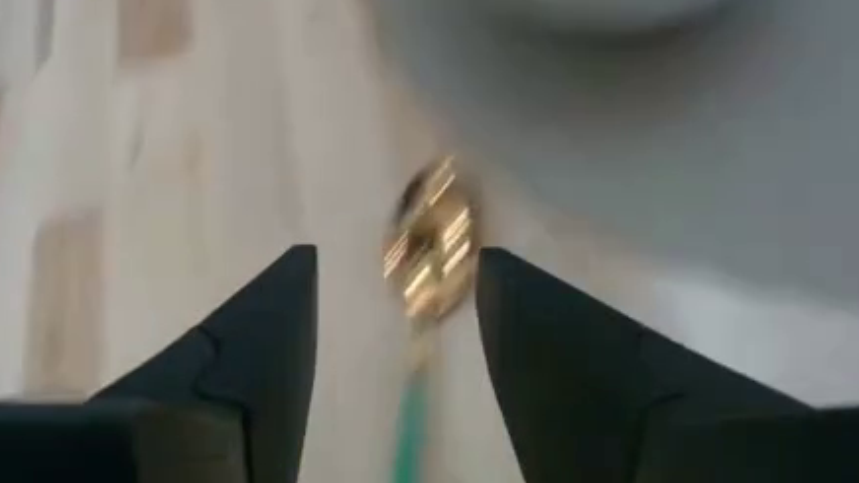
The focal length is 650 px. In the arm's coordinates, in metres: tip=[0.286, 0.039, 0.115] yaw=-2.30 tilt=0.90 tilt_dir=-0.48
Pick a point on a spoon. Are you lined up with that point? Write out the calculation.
Spoon: at (430, 249)
Spot straight below the gripper: (480, 391)
Gap right in the image ≈ -0.013 m
Gap up in the image ≈ 0.052 m
Image right, in the arm's axes = (cos(yaw), sin(yaw)) = (cos(-2.30), sin(-2.30)) = (-0.666, -0.746)
Image up, in the arm's axes = (-sin(yaw), cos(yaw)) = (0.746, -0.666)
Move = gap right × image right + gap up × image up = -0.013 × (-0.666, -0.746) + 0.052 × (0.746, -0.666) = (0.047, -0.025) m
Goal = tip + move = (0.286, 0.039) + (0.047, -0.025) = (0.333, 0.014) m
Length of the move = √(0.047² + (-0.025)²) = 0.053 m
Lined up (within 0.02 m)? 0.053 ≥ 0.02, so no
